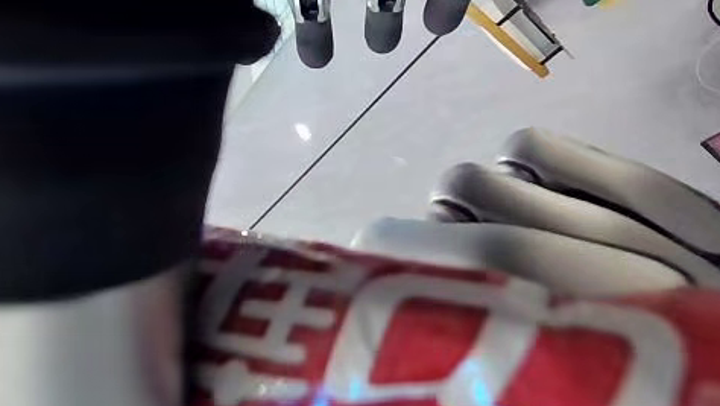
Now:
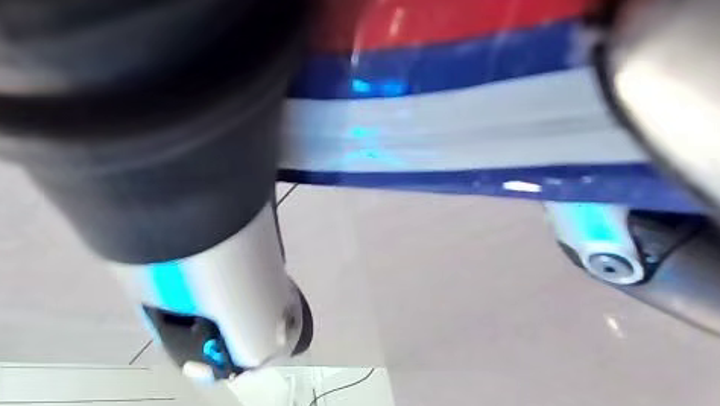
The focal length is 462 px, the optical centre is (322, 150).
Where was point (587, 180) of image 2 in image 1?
moved
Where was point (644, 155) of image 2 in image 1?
moved
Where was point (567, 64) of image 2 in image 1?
moved
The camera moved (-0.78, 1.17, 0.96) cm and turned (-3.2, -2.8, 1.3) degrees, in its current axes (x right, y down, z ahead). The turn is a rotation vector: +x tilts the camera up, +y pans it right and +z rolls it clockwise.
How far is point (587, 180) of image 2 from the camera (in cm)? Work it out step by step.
In image 1: it moved, so can't triangulate
Estimated depth ≈ 8.6 cm
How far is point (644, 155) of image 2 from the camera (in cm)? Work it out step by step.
In image 1: it moved, so can't triangulate
Estimated depth ≈ 7.4 cm
